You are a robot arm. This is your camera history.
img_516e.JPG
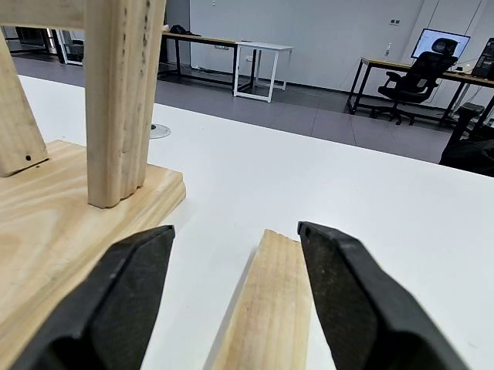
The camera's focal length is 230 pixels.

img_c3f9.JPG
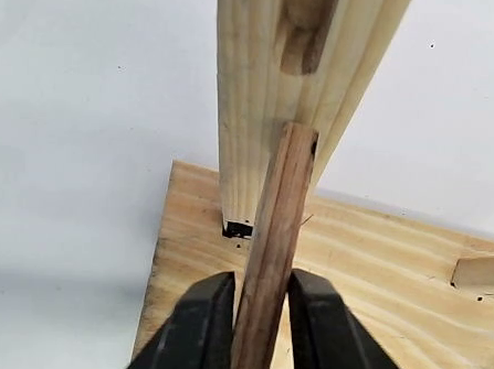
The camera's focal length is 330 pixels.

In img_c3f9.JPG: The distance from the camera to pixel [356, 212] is 19.7 centimeters.
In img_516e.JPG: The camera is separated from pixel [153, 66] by 13.1 centimeters.
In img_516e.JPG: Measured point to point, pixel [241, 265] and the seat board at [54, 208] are 12.6 centimeters apart.
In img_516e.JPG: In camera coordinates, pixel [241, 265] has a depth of 16.6 centimeters.
